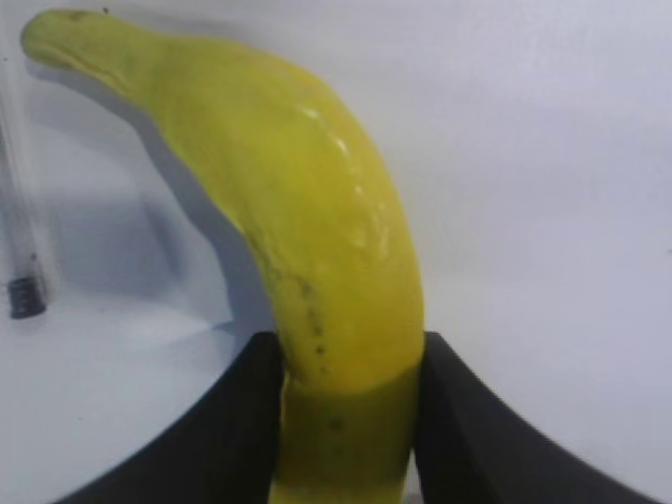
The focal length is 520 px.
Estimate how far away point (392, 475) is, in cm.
10.0
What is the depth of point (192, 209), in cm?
12.9
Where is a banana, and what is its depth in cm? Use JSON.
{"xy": [316, 210], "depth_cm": 9.2}
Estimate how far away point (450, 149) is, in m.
0.129
